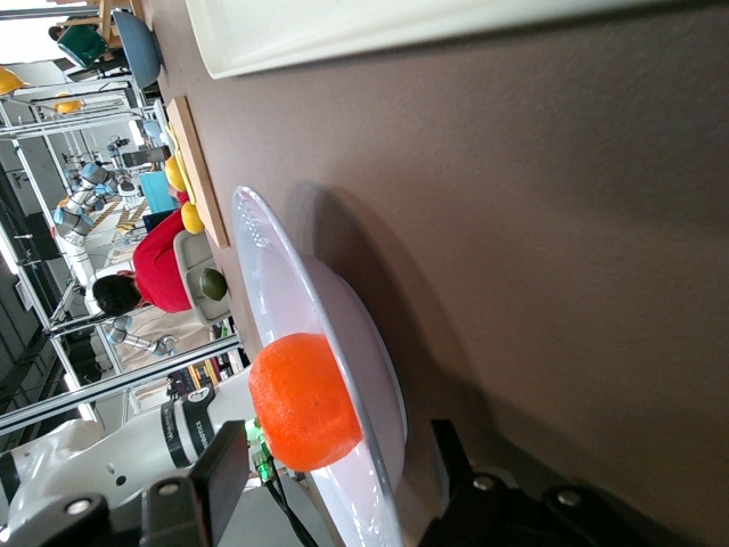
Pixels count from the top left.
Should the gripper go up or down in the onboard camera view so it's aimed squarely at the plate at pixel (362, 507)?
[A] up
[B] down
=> [B] down
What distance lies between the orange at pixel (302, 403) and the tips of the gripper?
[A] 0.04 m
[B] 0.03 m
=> [A] 0.04 m
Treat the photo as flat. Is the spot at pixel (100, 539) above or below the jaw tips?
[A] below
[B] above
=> [A] below
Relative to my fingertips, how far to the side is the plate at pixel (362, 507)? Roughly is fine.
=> Right 0.01 m
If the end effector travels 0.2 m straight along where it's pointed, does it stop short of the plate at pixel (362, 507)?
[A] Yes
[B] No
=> [B] No
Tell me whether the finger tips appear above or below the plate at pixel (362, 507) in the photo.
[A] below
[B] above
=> [B] above
